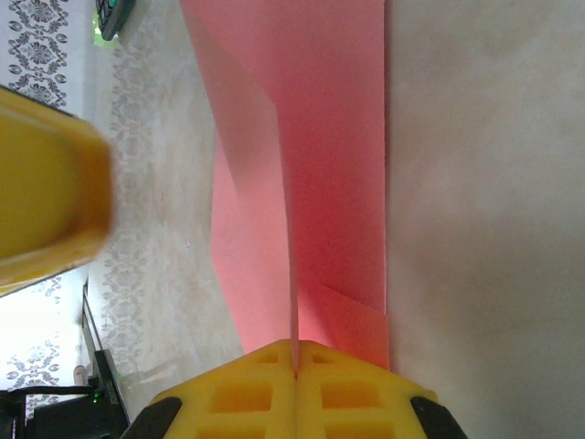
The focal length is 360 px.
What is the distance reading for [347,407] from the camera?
2.83 inches

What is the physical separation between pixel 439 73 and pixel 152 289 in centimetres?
23.2

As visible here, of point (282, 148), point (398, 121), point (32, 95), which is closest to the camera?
point (398, 121)

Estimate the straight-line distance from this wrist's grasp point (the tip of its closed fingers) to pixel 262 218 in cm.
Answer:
5.1

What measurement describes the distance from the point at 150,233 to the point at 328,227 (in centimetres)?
19.6

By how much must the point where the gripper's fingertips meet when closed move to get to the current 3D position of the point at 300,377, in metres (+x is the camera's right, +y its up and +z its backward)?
(0.001, 0.005, 0.023)

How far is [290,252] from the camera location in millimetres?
108

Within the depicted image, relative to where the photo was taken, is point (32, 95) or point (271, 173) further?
point (32, 95)

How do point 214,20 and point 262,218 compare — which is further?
point 214,20

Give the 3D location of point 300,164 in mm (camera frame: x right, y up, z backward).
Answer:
(2, 18, -107)

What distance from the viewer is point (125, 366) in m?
0.323

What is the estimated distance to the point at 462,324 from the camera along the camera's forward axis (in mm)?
68

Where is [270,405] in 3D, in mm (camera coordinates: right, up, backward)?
(-4, -32, -63)

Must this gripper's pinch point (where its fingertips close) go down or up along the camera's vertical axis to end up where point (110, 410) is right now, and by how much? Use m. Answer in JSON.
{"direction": "down", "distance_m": 0.145}

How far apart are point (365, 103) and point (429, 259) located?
4.0cm

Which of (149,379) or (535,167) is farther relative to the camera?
(149,379)

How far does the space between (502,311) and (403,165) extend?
35 millimetres

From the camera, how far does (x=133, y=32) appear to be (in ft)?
1.031

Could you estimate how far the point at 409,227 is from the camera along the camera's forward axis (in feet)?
0.258

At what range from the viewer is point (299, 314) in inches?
4.22

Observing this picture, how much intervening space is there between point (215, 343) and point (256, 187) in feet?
0.255

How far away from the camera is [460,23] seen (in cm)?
6.9

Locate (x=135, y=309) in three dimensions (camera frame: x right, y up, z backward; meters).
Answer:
(-0.128, -0.070, -0.292)

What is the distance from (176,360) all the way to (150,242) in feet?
0.297

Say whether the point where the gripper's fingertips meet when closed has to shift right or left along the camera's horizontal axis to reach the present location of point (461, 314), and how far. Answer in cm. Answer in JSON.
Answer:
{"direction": "right", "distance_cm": 3.2}

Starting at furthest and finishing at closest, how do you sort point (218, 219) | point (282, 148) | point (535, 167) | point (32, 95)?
point (32, 95), point (218, 219), point (282, 148), point (535, 167)

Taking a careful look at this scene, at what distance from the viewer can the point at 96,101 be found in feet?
1.681
